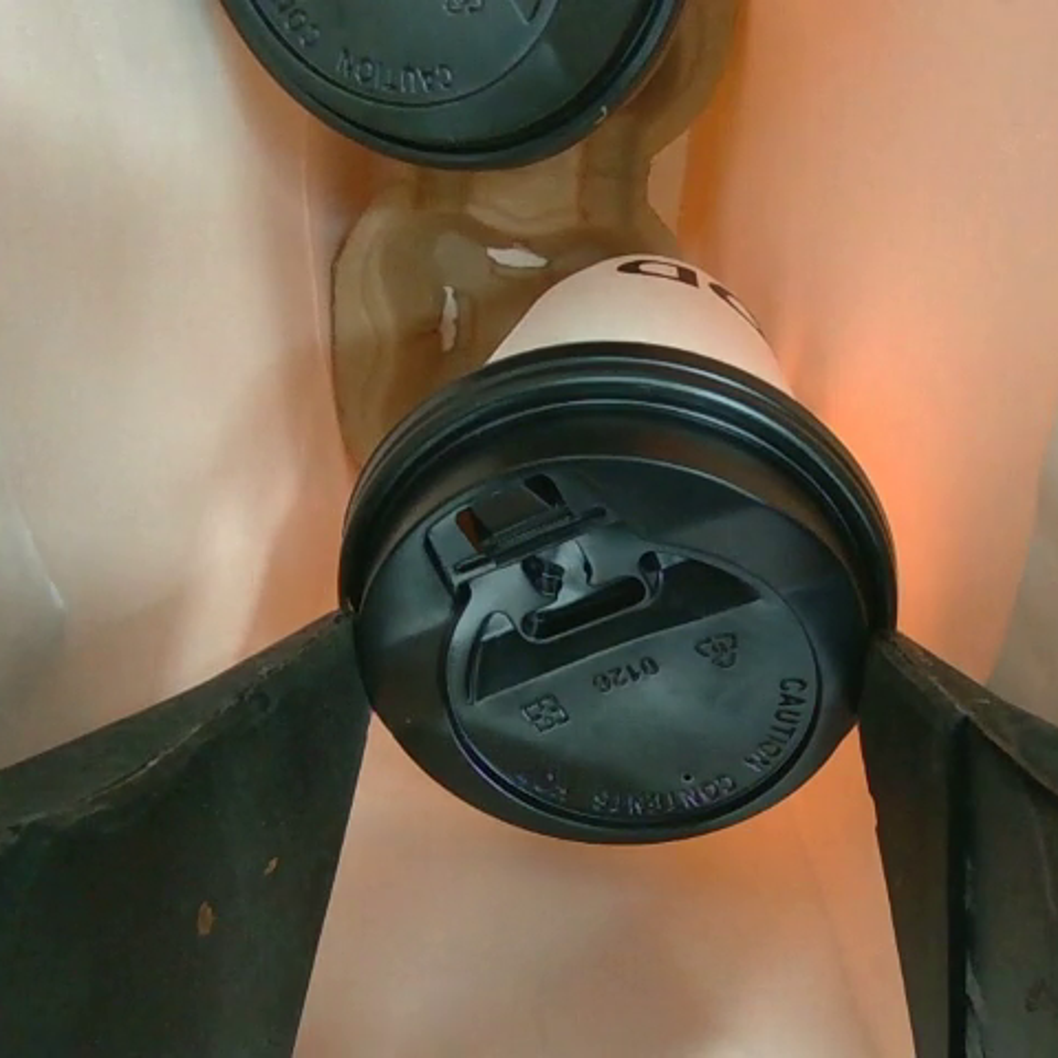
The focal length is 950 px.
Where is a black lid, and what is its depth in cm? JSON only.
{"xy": [616, 549], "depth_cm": 12.9}
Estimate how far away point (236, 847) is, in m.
0.100
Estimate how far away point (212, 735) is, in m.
0.096
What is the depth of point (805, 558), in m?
0.130
